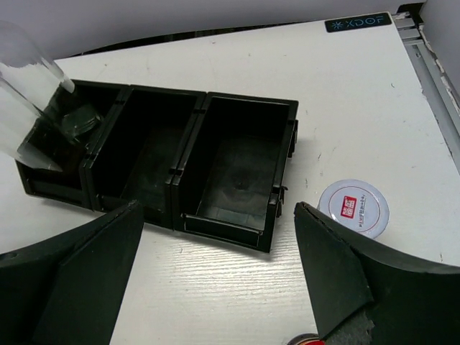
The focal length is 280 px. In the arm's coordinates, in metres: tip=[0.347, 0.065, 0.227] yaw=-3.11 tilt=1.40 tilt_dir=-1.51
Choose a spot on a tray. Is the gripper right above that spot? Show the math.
Tray: at (238, 230)
Going straight down, the gripper lands at: (256, 277)
Error right in the picture: about -0.016 m
Error up in the picture: about 0.045 m
Picture right, in the arm's axes = (cos(yaw), sin(yaw)) = (cos(-3.11), sin(-3.11)) = (-1.000, -0.032)
Picture up, in the arm's axes = (-sin(yaw), cos(yaw)) = (0.032, -1.000)
Move = error right * picture right + error up * picture up = -0.016 * (-1.000, -0.032) + 0.045 * (0.032, -1.000) = (0.017, -0.044) m
Target = tip + move = (0.347, 0.065) + (0.017, -0.044) = (0.364, 0.021) m
Distance to move = sqrt(0.017^2 + (-0.044)^2) = 0.047 m
Lined up (within 0.02 m)? 0.047 >= 0.02, so no
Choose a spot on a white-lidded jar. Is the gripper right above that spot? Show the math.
White-lidded jar: at (353, 208)
Going straight down, the gripper lands at: (256, 277)
Error right in the picture: about 0.098 m
Error up in the picture: about 0.042 m
Picture right, in the arm's axes = (cos(yaw), sin(yaw)) = (cos(-3.11), sin(-3.11)) = (-1.000, -0.032)
Picture up, in the arm's axes = (-sin(yaw), cos(yaw)) = (0.032, -1.000)
Move = error right * picture right + error up * picture up = 0.098 * (-1.000, -0.032) + 0.042 * (0.032, -1.000) = (-0.097, -0.045) m
Target = tip + move = (0.347, 0.065) + (-0.097, -0.045) = (0.250, 0.020) m
Distance to move = sqrt((-0.097)^2 + (-0.045)^2) = 0.107 m
Lined up (within 0.02 m)? 0.107 >= 0.02, so no
